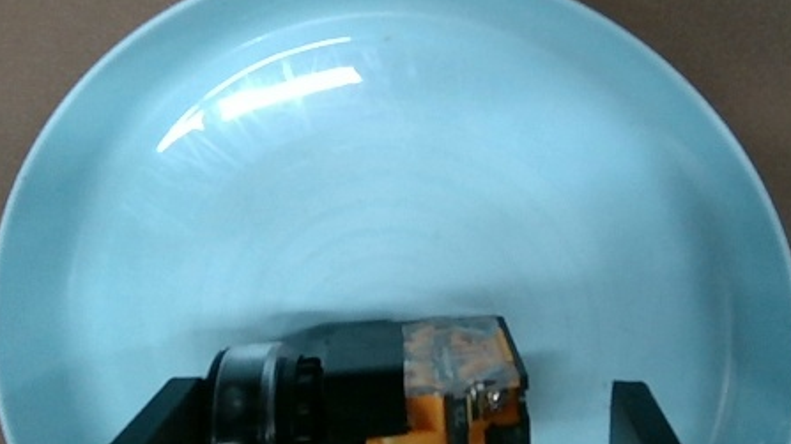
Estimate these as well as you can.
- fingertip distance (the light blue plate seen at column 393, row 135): 6.8 centimetres.
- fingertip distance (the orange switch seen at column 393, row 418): 2.8 centimetres.
